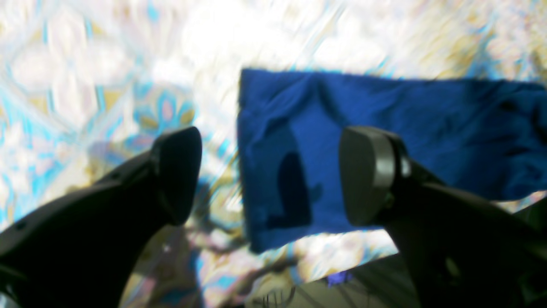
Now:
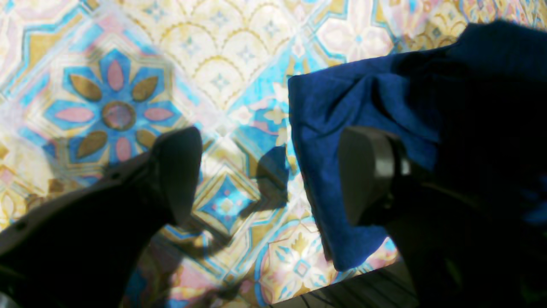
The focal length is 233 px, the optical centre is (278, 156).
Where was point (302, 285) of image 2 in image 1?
[331, 266]
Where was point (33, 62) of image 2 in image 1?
[113, 107]
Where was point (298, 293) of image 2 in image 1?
[328, 272]
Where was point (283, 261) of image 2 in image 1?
[310, 246]
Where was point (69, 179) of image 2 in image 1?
hidden
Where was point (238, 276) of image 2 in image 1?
[274, 259]
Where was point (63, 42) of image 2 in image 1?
[131, 90]
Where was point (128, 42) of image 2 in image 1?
[173, 83]
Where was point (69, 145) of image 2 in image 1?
hidden
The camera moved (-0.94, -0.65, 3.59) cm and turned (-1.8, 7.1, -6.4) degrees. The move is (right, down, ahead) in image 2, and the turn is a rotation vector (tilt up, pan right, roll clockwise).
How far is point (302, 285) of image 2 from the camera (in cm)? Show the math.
Match in image 1: (331, 266)
Lens distortion: small
With the camera's turn undone = (331, 266) rotated by (1.8, -7.1, 6.4) degrees = (289, 259)
Disparity in y = 259 - 285 = -26 px
Pixels from centre = 259 - 156 = 103 px
Depth = (focal length * move down - pixels from centre * move ahead) / disparity = (233 * (-0.65) - 103 * 3.59) / (-26) = (-151.45 - 369.77) / (-26) = -521.22 / (-26) = 20.0 cm
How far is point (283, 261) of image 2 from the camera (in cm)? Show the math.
Match in image 1: (310, 246)
Lens distortion: small
With the camera's turn undone = (310, 246) rotated by (1.8, -7.1, 6.4) degrees = (271, 238)
Disparity in y = 238 - 261 = -23 px
Pixels from centre = 238 - 156 = 82 px
Depth = (focal length * move down - pixels from centre * move ahead) / disparity = (233 * (-0.65) - 82 * 3.59) / (-23) = (-151.45 - 294.38) / (-23) = -445.83 / (-23) = 19.4 cm
